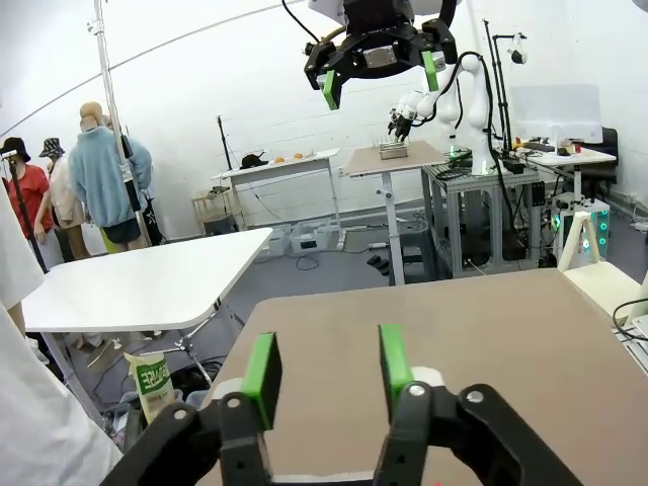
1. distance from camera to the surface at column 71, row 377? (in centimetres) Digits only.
126.1
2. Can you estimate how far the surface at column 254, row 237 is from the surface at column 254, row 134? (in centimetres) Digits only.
294.9
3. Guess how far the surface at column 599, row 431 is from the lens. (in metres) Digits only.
0.283
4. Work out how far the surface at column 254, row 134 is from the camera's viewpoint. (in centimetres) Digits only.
378.2
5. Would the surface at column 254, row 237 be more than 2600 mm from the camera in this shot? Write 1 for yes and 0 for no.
0
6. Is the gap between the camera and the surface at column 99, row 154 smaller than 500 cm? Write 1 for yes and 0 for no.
1
